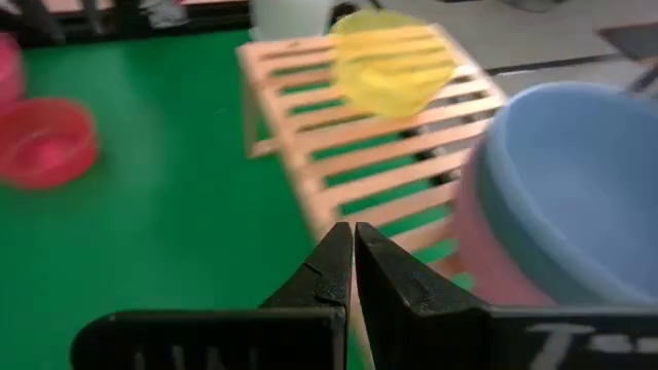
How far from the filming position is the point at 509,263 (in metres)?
0.163

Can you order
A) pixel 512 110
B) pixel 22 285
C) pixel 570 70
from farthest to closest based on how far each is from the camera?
pixel 570 70
pixel 22 285
pixel 512 110

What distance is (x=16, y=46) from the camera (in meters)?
0.539

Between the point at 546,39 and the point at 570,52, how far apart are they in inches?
7.80

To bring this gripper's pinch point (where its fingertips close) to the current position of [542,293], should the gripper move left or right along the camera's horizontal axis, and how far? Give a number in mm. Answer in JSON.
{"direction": "right", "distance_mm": 90}

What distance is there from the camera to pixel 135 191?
42.4 cm

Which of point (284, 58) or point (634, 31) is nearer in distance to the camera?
point (284, 58)

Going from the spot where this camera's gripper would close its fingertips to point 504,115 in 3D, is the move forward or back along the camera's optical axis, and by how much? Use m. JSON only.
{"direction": "forward", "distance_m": 0.082}

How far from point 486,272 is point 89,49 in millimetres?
681

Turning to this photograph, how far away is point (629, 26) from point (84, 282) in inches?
160.21

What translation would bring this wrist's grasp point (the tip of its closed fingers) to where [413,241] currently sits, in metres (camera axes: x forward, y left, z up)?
(0.139, -0.053, -0.023)

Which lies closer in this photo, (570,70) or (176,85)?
(176,85)

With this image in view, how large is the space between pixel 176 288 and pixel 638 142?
41.9cm

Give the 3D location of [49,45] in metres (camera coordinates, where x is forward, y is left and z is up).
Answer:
(0.554, 0.463, 0.233)

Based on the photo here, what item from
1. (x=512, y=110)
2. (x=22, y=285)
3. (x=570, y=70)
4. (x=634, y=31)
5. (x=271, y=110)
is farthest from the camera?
(x=634, y=31)

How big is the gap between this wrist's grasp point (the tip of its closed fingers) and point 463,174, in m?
0.128

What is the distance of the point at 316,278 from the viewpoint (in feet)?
0.227

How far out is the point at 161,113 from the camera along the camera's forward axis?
506mm

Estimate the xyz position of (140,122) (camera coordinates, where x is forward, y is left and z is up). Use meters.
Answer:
(0.489, 0.275, 0.092)

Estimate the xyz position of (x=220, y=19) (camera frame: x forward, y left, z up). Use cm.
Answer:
(65.1, 20.9, 32.5)

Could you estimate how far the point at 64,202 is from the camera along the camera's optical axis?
0.401 metres

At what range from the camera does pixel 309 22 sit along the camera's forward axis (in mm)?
537

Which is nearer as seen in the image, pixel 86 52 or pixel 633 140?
pixel 633 140

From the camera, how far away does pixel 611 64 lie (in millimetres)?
2451

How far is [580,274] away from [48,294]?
44.8cm

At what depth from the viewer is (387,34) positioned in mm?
341

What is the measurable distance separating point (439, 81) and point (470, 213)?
0.497ft
